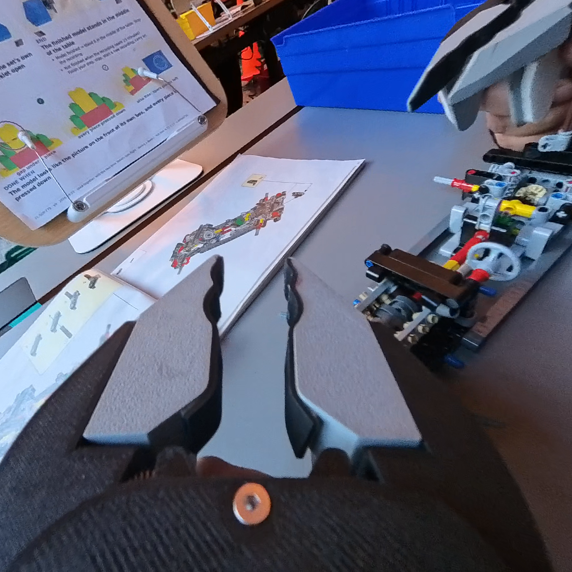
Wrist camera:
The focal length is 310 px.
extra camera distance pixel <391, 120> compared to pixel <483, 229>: 20 cm
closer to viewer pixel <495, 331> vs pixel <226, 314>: pixel <495, 331>
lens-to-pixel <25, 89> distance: 30 cm
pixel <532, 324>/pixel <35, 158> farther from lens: pixel <35, 158>
